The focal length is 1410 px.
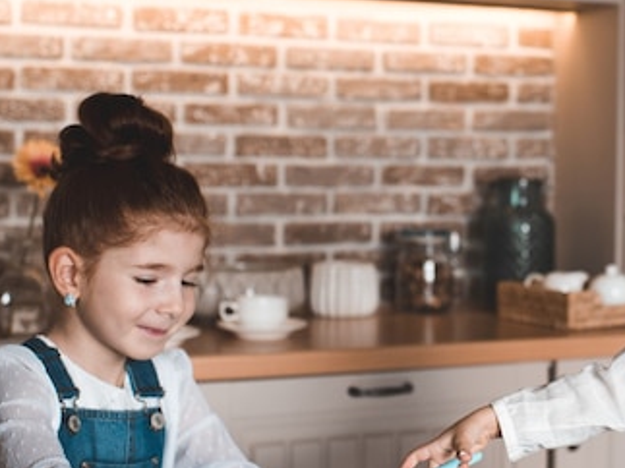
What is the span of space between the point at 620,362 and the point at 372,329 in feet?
4.93

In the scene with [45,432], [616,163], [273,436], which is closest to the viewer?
[45,432]

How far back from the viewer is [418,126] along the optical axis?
3.68 meters

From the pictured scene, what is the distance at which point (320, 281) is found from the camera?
3377 millimetres

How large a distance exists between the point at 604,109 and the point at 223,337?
116 cm

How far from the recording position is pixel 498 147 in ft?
12.3

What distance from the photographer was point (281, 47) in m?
3.53

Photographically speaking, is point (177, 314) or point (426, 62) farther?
point (426, 62)

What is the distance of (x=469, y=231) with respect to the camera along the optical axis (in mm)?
3746

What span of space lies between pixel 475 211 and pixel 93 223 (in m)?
2.05

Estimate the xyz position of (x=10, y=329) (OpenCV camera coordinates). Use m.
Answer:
(-0.62, 0.20, 2.98)

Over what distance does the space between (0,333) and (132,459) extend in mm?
1205

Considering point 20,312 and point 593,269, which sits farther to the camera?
point 593,269

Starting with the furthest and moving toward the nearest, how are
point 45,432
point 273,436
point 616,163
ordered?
point 616,163
point 273,436
point 45,432

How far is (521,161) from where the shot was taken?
148 inches

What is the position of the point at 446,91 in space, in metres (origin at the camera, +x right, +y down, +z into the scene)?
(0.35, -0.37, 3.69)

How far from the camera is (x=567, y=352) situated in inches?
120

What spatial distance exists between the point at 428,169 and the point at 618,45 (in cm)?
59

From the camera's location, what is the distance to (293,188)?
11.7ft

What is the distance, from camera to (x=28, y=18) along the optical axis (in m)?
3.32

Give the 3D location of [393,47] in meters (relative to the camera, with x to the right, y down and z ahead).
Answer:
(0.21, -0.48, 3.63)

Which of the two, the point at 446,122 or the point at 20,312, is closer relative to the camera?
the point at 20,312

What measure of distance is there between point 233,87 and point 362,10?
1.28 feet
